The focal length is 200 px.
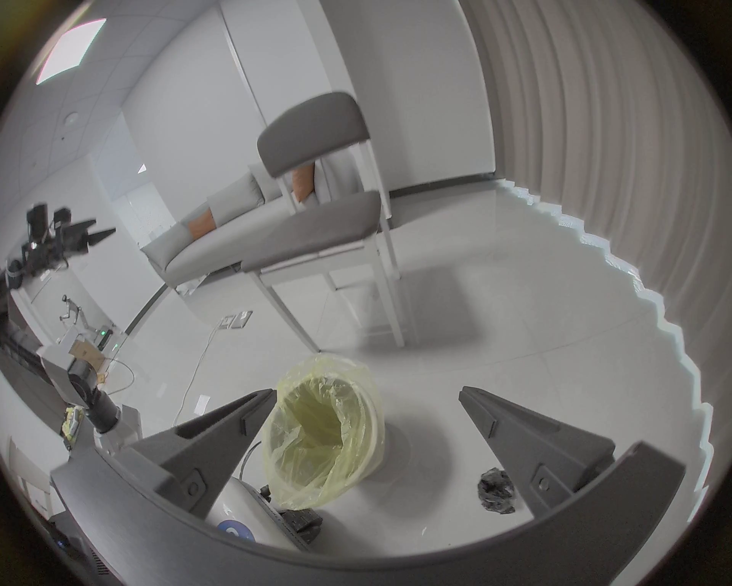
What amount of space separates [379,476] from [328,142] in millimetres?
974

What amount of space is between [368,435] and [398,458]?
239 millimetres

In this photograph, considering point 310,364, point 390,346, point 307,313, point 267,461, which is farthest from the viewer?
point 307,313

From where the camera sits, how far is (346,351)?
2.354 feet

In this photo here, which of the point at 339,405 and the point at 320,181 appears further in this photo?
the point at 320,181

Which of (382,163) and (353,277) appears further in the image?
(382,163)

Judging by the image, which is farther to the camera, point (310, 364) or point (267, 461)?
point (310, 364)

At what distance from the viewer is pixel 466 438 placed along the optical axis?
39.5cm

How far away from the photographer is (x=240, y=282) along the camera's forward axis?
1518 millimetres

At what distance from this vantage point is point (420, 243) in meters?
1.11

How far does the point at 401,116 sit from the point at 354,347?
1.88 meters

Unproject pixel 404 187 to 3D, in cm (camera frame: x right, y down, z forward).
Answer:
(38.9, -104.6, 179.9)

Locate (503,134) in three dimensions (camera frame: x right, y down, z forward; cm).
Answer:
(118.8, -136.7, 118.8)

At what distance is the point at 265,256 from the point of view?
1.441 feet

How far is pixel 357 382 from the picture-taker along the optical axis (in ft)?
1.19

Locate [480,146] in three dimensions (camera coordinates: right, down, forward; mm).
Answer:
(1079, -1383, 1427)

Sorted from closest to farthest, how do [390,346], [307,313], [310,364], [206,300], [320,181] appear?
[310,364], [390,346], [307,313], [320,181], [206,300]

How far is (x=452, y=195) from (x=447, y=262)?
3.462 feet

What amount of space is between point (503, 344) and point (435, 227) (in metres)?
0.89

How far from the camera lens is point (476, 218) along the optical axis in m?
1.16

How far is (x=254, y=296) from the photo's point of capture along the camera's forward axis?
4.089 ft

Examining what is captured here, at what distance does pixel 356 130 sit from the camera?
0.51 meters

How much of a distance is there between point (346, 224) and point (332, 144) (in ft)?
1.19
